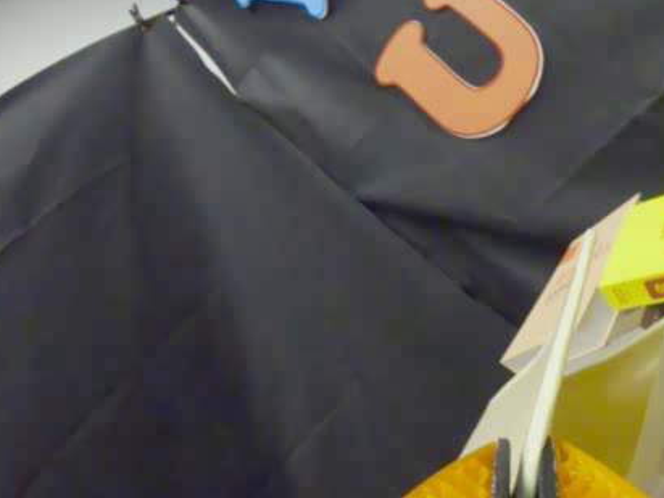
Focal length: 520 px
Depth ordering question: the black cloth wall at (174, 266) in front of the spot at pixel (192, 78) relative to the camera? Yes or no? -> yes
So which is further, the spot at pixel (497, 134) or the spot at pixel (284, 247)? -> spot at pixel (284, 247)
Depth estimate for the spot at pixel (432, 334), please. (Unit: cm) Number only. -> 106.4
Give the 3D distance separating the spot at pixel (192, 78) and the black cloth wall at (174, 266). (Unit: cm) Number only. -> 57.2
